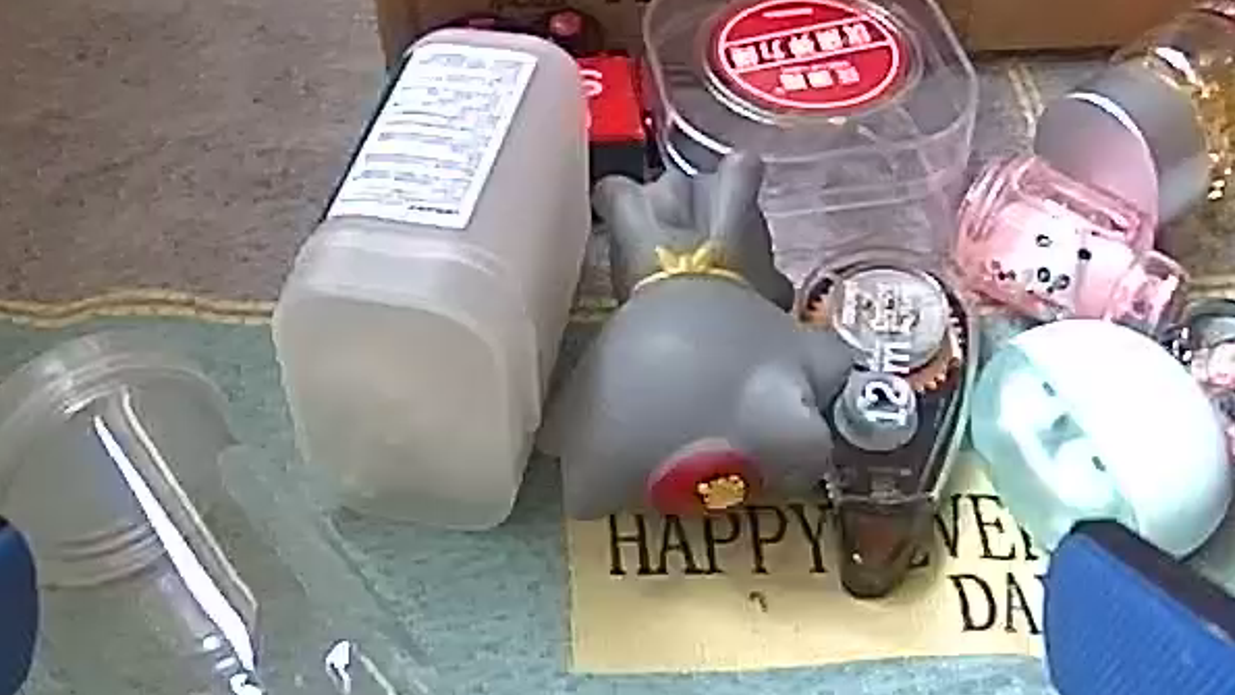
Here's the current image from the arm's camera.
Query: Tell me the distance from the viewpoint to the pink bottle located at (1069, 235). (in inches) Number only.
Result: 12.6
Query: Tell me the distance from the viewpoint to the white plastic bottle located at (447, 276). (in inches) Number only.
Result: 10.5
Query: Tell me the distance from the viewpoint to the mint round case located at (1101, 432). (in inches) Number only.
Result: 11.3
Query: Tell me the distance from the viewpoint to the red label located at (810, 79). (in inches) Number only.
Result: 13.6
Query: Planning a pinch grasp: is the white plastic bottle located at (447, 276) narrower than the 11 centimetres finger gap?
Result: Yes
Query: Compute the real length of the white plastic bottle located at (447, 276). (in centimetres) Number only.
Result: 10.0
